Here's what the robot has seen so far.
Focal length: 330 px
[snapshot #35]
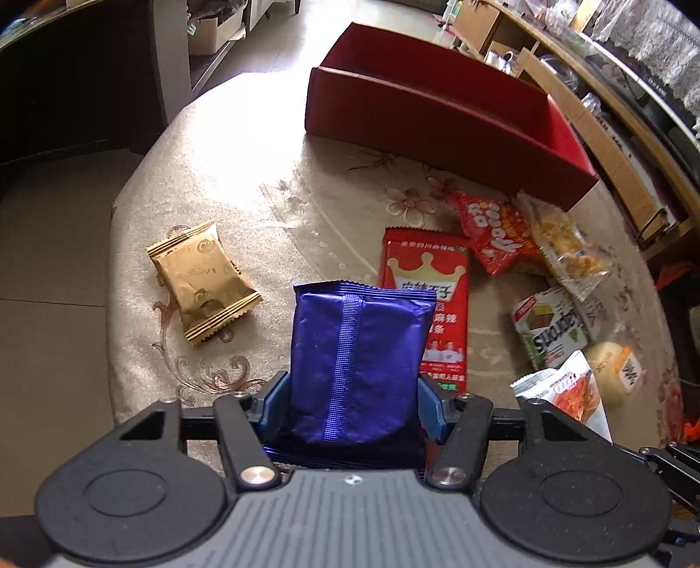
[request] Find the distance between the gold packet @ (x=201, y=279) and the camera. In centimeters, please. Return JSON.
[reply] {"result_cm": 17.7}
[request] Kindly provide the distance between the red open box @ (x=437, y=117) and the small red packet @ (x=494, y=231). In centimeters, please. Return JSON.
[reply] {"result_cm": 10.1}
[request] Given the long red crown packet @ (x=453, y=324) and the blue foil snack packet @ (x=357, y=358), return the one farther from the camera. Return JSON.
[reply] {"result": "long red crown packet"}
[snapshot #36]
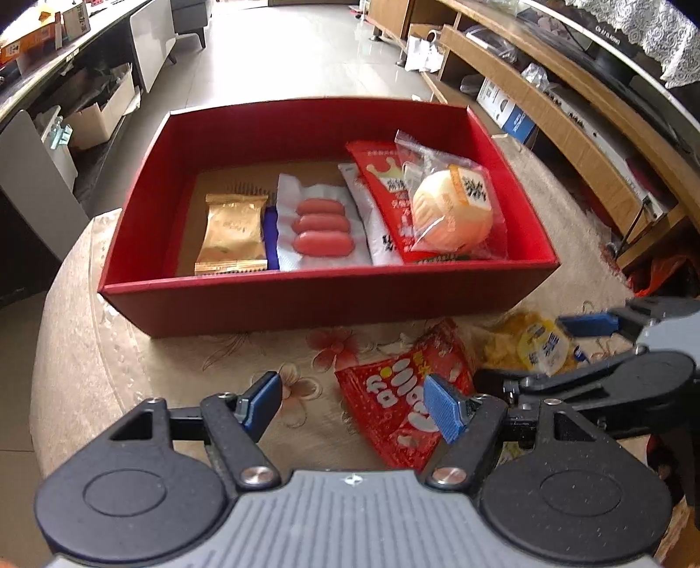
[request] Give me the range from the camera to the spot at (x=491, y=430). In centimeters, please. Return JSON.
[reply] {"result_cm": 7.8}
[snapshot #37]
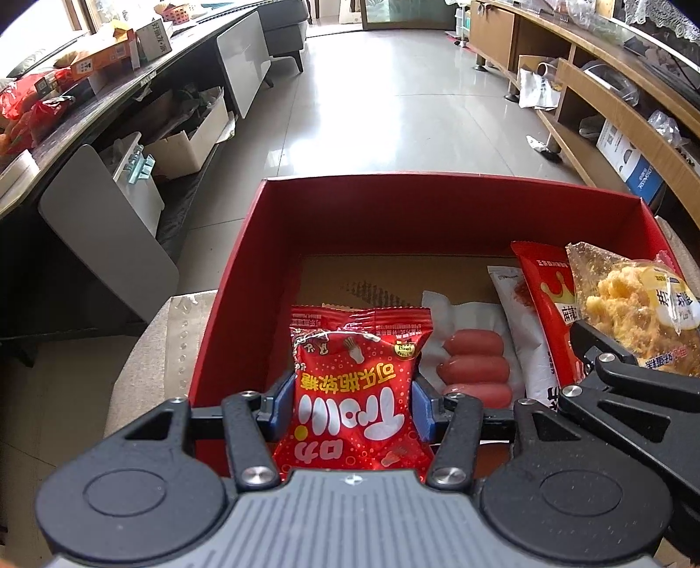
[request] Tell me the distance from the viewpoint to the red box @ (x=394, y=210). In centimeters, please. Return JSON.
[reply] {"result_cm": 20.5}
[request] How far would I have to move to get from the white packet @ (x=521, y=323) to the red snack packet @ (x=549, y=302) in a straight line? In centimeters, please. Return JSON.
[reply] {"result_cm": 2.4}
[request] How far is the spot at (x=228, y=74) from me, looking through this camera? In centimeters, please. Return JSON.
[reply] {"result_cm": 63.1}
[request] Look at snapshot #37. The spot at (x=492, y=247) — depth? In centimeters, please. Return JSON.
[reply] {"result_cm": 21.9}
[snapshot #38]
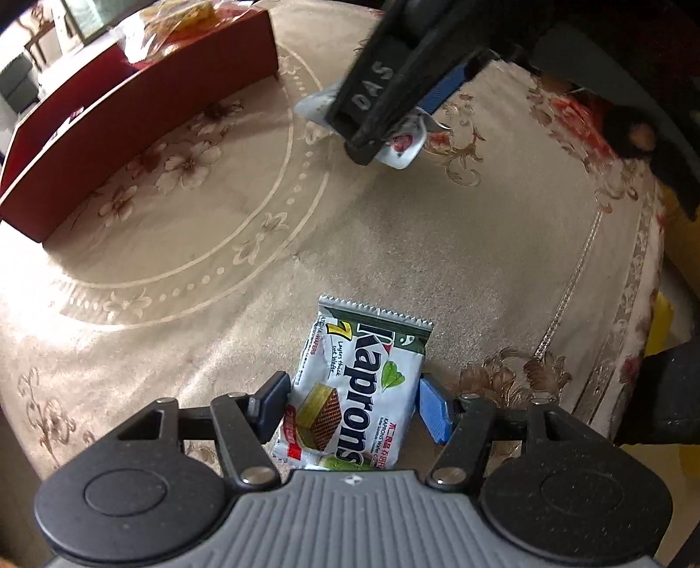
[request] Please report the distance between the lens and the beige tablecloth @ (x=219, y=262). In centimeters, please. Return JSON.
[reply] {"result_cm": 18.1}
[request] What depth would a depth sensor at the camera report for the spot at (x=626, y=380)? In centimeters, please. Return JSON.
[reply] {"result_cm": 15.8}
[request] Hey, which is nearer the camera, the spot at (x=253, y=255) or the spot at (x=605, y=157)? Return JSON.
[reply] {"result": "spot at (x=253, y=255)"}
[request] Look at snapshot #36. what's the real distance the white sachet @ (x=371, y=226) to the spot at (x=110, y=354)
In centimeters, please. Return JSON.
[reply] {"result_cm": 21.8}
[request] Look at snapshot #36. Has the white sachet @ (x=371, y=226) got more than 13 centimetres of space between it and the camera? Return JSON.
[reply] {"result": true}
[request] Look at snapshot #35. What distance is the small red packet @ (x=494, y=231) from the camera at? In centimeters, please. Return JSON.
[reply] {"result_cm": 23.7}
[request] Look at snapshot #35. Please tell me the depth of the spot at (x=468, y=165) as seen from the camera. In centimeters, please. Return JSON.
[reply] {"result_cm": 25.2}
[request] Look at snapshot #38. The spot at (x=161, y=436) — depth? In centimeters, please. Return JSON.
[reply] {"result_cm": 6.9}
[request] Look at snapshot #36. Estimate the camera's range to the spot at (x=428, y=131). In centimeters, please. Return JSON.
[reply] {"result_cm": 27.1}
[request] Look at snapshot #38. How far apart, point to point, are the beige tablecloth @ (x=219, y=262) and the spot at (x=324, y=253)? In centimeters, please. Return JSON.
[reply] {"result_cm": 6.3}
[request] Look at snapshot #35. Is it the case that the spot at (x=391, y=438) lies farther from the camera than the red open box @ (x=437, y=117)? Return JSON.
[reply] {"result": false}
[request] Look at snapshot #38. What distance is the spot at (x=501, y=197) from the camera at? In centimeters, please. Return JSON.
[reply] {"result_cm": 19.5}
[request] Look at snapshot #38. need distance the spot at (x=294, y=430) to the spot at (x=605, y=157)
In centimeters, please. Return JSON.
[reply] {"result_cm": 33.6}
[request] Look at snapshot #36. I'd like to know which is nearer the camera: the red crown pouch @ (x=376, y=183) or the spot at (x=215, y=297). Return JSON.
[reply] {"result": "spot at (x=215, y=297)"}
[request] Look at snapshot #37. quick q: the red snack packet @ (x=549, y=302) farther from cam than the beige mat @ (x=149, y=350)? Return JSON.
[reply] {"result": false}
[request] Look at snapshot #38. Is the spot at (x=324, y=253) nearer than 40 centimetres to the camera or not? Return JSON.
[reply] {"result": true}
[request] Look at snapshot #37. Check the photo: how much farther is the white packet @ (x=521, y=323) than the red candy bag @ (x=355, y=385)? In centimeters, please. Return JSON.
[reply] {"result_cm": 4.0}
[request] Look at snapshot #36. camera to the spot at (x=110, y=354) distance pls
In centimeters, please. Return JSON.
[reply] {"result_cm": 18.8}
